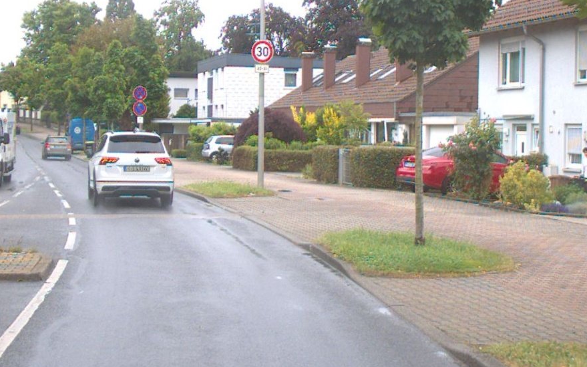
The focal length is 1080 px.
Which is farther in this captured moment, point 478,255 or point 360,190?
point 360,190

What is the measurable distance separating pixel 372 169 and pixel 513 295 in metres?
20.4

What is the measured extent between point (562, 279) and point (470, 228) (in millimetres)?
5571

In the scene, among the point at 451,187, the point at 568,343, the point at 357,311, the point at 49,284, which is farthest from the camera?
the point at 451,187

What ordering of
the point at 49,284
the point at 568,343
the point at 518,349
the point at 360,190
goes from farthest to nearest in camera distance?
the point at 360,190 → the point at 49,284 → the point at 568,343 → the point at 518,349

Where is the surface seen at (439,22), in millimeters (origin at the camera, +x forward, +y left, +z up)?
(14611, -1975, 2077)

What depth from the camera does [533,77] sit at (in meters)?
34.3

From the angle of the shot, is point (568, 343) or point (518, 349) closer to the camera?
point (518, 349)

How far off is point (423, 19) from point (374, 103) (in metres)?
34.0

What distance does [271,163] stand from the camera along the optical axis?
46702 millimetres

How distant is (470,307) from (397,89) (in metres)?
38.3

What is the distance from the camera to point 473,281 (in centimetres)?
1247

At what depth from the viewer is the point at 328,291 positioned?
38.4 ft

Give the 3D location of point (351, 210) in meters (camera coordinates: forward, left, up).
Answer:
(22.72, -1.22, -0.53)

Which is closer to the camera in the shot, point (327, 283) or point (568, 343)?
point (568, 343)

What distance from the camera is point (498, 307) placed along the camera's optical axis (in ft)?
35.3

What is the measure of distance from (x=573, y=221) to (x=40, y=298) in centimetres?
1247

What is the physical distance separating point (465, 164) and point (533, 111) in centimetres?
770

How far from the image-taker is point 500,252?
1499 centimetres

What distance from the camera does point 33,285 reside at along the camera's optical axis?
1143 centimetres

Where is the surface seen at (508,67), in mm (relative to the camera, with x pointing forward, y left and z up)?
(36198, -7196, 3687)

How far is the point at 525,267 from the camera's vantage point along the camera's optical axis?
1384 centimetres

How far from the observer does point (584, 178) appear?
28960mm
